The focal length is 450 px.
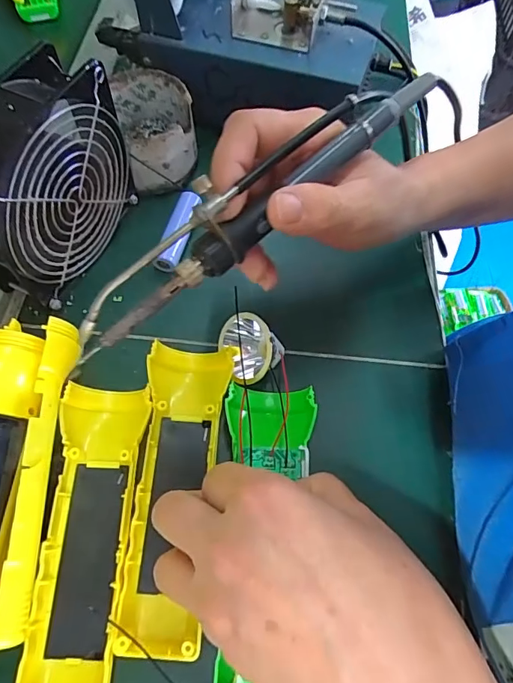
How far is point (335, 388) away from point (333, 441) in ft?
0.113

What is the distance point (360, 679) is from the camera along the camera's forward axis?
13.8 centimetres

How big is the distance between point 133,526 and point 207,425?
0.068 metres

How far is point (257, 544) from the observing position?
0.531ft

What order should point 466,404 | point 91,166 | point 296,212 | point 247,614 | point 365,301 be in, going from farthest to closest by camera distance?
point 365,301 > point 91,166 > point 466,404 > point 296,212 > point 247,614

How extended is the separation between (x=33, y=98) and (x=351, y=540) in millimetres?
262

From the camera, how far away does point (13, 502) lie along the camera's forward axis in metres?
0.222

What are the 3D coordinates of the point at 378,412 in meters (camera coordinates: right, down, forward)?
(0.078, 0.046, 0.290)

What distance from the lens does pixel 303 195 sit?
0.191 meters

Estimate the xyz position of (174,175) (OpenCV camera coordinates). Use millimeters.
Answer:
(-65, -132, 349)

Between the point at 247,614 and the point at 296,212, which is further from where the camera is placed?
the point at 296,212

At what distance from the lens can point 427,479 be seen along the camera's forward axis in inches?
10.76

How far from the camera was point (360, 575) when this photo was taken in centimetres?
15.2

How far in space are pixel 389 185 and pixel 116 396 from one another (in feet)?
0.661

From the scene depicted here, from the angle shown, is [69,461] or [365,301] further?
[365,301]

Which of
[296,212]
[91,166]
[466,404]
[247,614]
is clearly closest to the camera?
[247,614]

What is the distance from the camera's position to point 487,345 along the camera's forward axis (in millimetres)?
219

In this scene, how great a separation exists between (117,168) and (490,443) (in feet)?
0.916

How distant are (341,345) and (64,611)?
0.272 meters

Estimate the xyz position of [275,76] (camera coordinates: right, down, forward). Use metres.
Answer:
(0.014, -0.201, 0.332)

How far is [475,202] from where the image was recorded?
274 mm

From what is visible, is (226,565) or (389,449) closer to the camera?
(226,565)

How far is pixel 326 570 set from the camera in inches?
6.06
